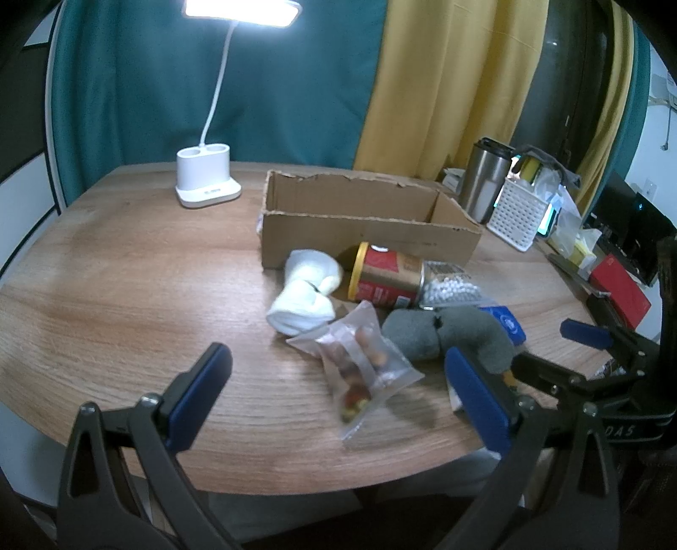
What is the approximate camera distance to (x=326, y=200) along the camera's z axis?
34.2cm

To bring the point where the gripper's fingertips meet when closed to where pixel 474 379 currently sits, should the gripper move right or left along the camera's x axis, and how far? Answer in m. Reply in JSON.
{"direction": "right", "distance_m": 0.053}

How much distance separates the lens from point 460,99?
492 millimetres

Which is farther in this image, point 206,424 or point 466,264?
point 466,264

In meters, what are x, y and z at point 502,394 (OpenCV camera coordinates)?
(0.057, 0.042, 0.071)

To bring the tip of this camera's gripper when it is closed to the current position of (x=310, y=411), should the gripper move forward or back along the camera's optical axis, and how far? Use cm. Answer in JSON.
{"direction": "forward", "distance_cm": 3.2}

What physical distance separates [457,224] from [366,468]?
0.316 m

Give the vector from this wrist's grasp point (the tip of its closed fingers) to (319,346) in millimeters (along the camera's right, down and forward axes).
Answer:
(-13, 16, 48)

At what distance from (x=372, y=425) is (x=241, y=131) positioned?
0.564m

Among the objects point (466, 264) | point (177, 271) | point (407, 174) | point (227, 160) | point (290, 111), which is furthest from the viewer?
point (407, 174)

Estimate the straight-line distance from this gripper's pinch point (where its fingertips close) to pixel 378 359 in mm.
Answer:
46

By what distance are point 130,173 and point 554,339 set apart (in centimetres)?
82.3

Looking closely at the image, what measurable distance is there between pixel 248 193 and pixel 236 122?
202 mm

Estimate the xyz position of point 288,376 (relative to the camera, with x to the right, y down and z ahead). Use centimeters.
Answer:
(-3.7, 7.6, 18.0)

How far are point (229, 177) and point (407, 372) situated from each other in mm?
404

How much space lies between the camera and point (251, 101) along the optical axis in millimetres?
421

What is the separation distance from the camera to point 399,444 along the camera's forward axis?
0.495 feet

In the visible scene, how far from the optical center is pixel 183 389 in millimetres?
72

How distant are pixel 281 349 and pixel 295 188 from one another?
0.214 meters

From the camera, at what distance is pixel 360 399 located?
157 mm

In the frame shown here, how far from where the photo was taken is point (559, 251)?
45.6 centimetres

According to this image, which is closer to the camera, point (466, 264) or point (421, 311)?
point (421, 311)

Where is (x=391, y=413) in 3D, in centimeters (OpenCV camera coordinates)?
(3.9, 10.3, 16.9)

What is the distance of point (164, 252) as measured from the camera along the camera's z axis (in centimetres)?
25.3

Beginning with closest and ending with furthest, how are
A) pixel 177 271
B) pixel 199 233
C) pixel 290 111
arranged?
pixel 177 271 → pixel 199 233 → pixel 290 111

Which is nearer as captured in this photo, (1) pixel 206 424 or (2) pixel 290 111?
(1) pixel 206 424

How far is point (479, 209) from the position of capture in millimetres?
454
